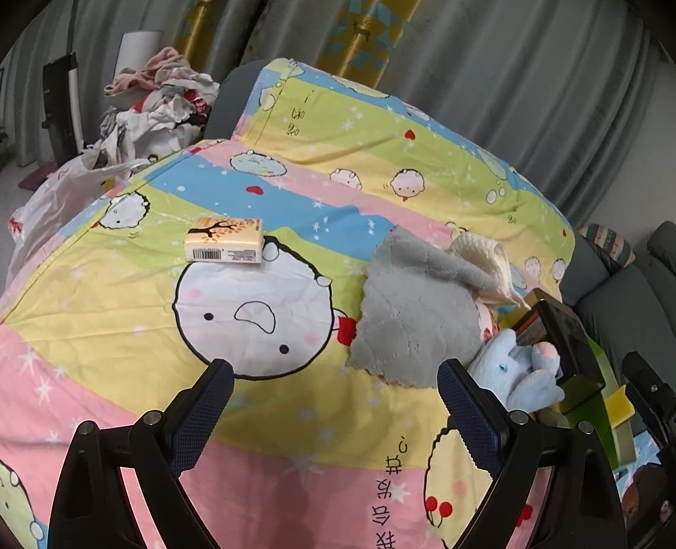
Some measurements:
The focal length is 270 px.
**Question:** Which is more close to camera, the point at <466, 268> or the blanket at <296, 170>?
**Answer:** the point at <466, 268>

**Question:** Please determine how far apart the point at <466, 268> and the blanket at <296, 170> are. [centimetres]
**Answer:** around 34.4 cm

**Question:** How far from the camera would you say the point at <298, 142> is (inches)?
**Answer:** around 19.6 in

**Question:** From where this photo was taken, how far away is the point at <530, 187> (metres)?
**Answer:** around 0.597 m

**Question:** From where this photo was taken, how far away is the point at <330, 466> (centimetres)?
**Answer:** around 15.1 cm

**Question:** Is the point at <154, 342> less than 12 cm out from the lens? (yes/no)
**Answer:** no

